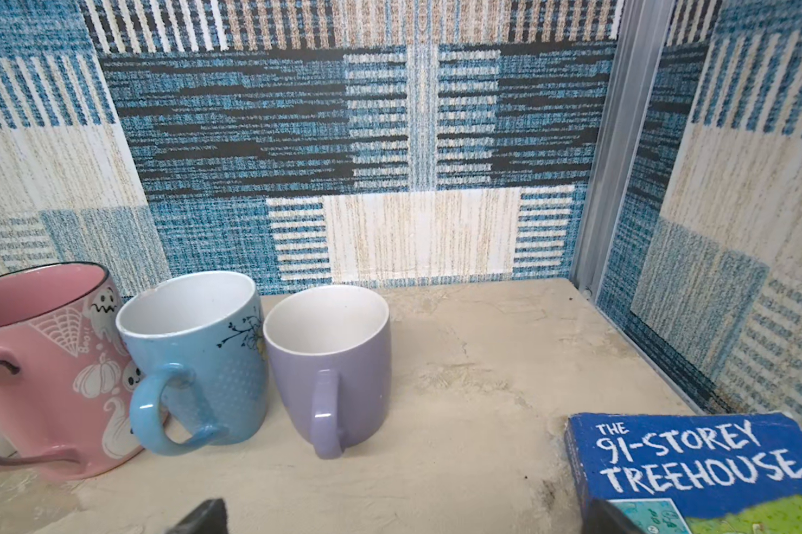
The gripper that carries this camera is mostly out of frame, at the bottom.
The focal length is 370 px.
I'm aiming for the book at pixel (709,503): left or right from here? I'd say right.
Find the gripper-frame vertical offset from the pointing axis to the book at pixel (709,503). The gripper should go 8.7 cm down.
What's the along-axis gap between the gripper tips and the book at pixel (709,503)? Estimated 7.2 cm.
